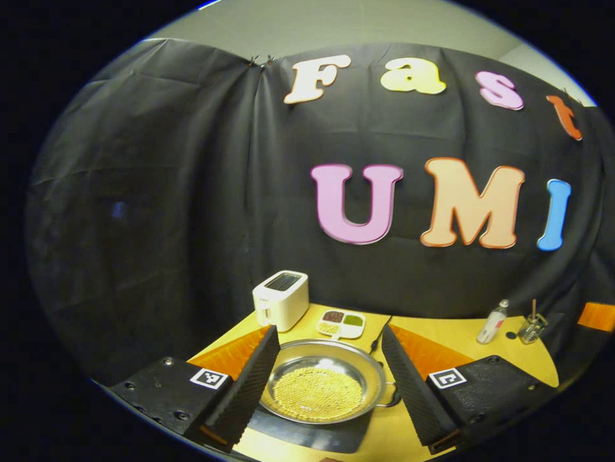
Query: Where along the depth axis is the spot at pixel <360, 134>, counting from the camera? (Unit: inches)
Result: Around 24.2 in.
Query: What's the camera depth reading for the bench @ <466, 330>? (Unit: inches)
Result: Close to 19.2 in.
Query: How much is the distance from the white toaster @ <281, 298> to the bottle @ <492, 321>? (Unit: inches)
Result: Around 26.1 in, point to point.
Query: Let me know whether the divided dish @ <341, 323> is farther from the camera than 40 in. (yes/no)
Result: No
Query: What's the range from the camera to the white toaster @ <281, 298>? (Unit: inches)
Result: 23.1 in.
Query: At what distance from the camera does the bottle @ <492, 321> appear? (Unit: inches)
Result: It's about 14.7 in away.
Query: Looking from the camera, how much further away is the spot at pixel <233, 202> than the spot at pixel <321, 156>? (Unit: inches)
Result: The gap is 4.7 in.
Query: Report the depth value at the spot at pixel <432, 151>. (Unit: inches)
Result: That's 20.2 in.
